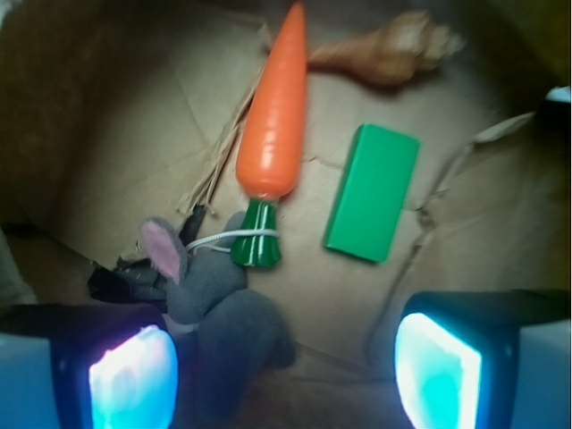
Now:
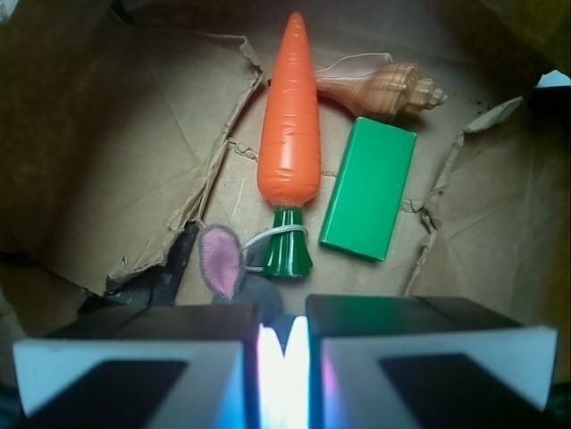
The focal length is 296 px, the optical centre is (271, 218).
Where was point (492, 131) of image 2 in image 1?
[498, 141]
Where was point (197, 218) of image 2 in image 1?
[205, 202]
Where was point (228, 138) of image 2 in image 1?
[238, 124]
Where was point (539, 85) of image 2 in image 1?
[547, 98]
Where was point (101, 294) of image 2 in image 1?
[110, 269]
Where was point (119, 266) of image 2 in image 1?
[132, 249]
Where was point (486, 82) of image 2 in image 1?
[499, 86]
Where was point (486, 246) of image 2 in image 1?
[477, 247]
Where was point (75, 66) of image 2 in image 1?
[82, 33]
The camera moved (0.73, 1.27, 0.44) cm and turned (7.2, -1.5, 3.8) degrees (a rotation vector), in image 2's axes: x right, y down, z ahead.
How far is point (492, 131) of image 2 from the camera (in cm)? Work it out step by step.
In image 1: (498, 141)
Lens distortion: too large to triangulate
Estimated depth ≈ 14.0 cm
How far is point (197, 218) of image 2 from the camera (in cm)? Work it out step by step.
In image 1: (205, 202)
Lens distortion: small
Corrected for the turn = (205, 202) rotated by (-7.2, 1.5, -3.8) degrees = (213, 243)
Shift in y = 243 - 218 = 25 px
Pixels from centre = 243 - 218 = 25 px
Depth = (focal length · move down - pixels from centre · move ahead) / shift = (296 · 1.27 - 25 · 0.44) / 25 = (375.92 - 11) / 25 = 364.92 / 25 = 14.6 cm
